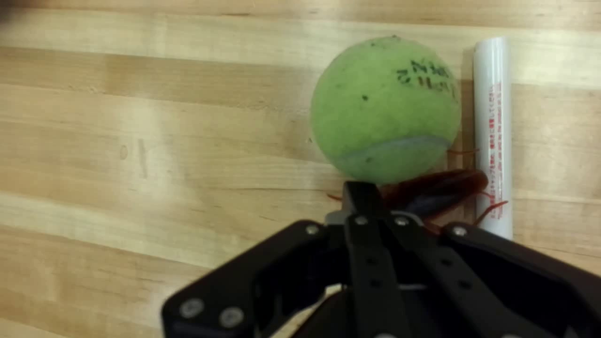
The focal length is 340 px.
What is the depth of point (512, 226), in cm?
16.8
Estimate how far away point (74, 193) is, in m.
0.244
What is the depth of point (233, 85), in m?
0.206
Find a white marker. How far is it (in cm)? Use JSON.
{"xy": [491, 113], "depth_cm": 16.1}
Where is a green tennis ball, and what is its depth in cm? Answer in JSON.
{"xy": [385, 108], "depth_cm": 12.5}
